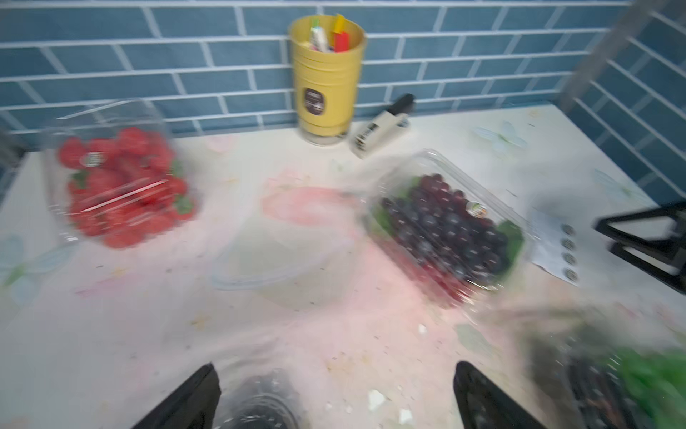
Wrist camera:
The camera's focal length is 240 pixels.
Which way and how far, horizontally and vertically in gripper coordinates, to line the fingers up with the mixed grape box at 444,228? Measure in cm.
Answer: Right: 13.2 centimeters and down: 4.3 centimeters.
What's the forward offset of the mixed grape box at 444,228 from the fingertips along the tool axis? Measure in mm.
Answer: ~199 millimeters.
